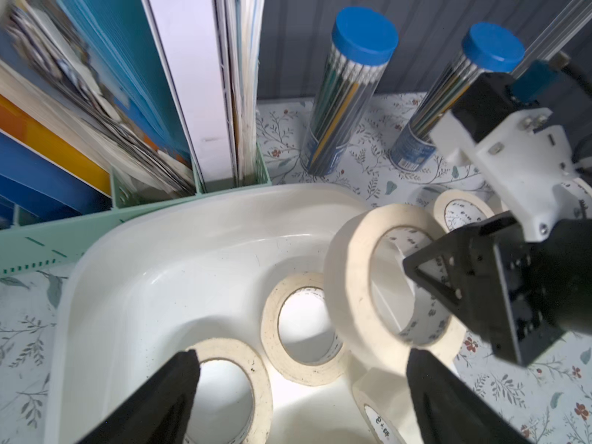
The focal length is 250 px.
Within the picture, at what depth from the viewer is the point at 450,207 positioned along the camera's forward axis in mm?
398

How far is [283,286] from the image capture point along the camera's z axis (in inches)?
11.71

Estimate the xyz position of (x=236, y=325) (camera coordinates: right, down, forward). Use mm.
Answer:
(-73, 119, 305)

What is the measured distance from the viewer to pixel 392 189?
1.408 feet

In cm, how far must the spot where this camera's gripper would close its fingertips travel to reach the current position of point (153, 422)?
4.8

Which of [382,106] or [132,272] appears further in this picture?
[382,106]

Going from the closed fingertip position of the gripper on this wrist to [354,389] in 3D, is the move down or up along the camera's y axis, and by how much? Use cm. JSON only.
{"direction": "down", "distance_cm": 11.4}

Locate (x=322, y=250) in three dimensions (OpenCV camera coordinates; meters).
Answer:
(0.038, 0.039, 0.361)

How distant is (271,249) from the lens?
34.9 cm

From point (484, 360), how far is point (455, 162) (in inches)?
12.12

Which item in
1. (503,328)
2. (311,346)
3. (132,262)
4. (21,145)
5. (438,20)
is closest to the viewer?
(503,328)

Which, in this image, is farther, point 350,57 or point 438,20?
point 438,20

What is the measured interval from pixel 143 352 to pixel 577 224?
14.71 inches

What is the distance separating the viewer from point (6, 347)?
0.872ft

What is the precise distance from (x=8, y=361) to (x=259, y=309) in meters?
0.26

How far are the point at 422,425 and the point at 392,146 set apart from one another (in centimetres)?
44.3

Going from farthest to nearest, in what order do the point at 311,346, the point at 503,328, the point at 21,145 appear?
the point at 311,346
the point at 21,145
the point at 503,328

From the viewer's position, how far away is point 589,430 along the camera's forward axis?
317 millimetres

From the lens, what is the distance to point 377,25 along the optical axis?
0.25 m

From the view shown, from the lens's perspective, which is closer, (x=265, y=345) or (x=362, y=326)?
(x=362, y=326)

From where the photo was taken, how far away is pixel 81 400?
20.5 cm

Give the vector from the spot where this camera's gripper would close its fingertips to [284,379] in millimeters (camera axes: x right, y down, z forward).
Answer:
(-15, 121, 194)

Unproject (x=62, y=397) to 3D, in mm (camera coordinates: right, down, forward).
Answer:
(-175, 123, 189)

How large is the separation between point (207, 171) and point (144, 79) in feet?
0.35

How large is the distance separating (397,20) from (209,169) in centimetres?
39.9

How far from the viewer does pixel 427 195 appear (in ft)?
1.43

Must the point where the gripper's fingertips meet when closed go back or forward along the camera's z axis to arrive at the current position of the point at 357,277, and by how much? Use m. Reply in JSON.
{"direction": "forward", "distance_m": 0.067}
